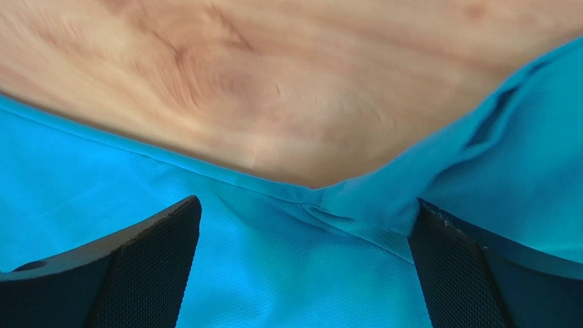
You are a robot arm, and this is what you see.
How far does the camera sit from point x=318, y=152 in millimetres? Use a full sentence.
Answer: The distance between the camera and point x=318, y=152 comes out to 164mm.
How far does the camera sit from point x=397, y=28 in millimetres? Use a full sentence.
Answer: The distance between the camera and point x=397, y=28 comes out to 144mm.
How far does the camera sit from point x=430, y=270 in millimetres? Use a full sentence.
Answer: The distance between the camera and point x=430, y=270 comes out to 117mm.
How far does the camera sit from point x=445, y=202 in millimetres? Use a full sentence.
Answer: The distance between the camera and point x=445, y=202 comes out to 143mm.
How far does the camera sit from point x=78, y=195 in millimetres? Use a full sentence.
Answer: The distance between the camera and point x=78, y=195 comes out to 223mm.
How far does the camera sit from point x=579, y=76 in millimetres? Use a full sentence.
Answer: The distance between the camera and point x=579, y=76 comes out to 121mm.
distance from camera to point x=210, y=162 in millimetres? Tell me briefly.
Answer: Point x=210, y=162 lies at roughly 185mm from the camera.
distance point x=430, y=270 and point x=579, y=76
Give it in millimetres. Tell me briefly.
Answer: The 3D distance between point x=430, y=270 and point x=579, y=76 comes to 92mm.
